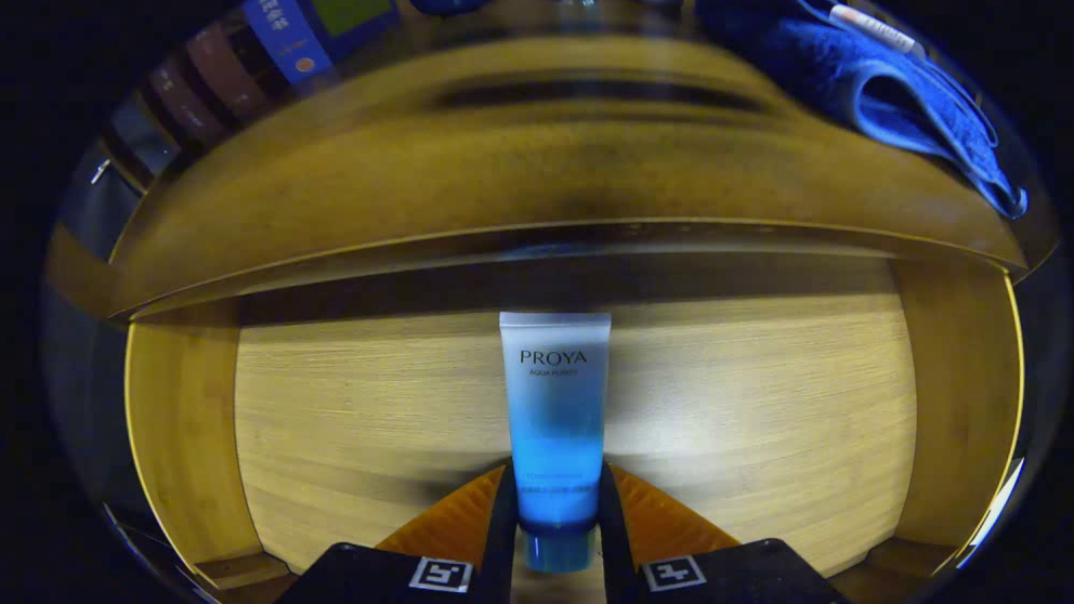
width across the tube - 3 cm.
